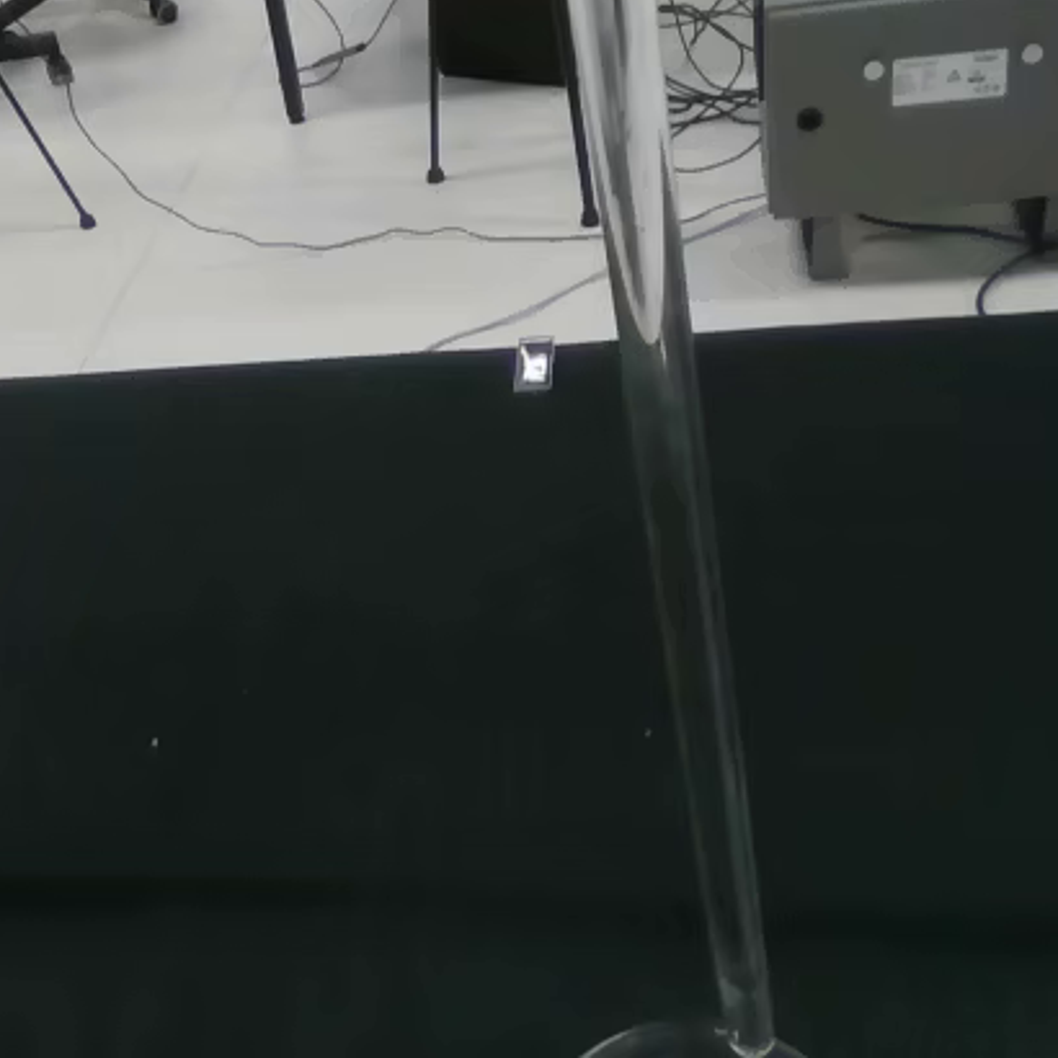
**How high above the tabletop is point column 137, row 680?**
approx. 0.0 cm

